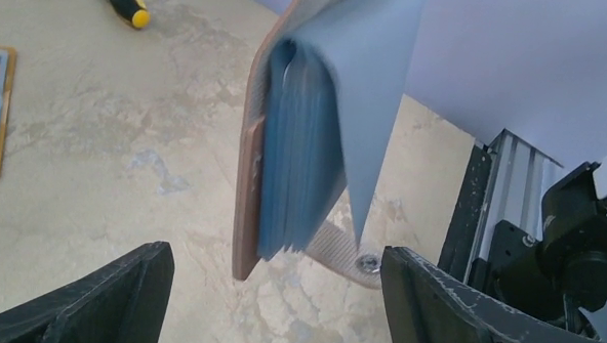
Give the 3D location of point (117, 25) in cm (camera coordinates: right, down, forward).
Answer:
(-21.2, -16.7, 50.2)

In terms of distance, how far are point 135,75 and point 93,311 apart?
1.353 ft

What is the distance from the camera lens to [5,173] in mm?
337

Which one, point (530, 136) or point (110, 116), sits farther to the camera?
point (530, 136)

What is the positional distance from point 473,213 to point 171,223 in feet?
1.118

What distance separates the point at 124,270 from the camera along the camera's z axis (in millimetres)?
111

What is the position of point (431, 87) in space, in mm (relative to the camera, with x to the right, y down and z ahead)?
(188, -124, 659)

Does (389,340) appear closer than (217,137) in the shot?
Yes

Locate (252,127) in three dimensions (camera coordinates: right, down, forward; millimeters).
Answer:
(-12, -11, 107)

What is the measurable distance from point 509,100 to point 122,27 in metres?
0.513

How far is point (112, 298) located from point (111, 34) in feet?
1.509

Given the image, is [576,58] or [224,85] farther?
[576,58]

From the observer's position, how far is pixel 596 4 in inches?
20.30

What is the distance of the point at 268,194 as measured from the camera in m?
0.120

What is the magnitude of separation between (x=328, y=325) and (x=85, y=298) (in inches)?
11.21

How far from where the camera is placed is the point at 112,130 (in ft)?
1.315

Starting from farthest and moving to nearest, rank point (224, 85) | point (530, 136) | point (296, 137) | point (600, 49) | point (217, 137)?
point (530, 136) > point (600, 49) > point (224, 85) > point (217, 137) > point (296, 137)

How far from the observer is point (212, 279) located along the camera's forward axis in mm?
341

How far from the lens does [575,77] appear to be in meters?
0.570

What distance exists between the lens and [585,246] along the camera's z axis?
1.118 ft

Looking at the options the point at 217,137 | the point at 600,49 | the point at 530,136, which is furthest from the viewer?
the point at 530,136

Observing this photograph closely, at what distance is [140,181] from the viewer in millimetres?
376

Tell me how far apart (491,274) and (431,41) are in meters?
0.336
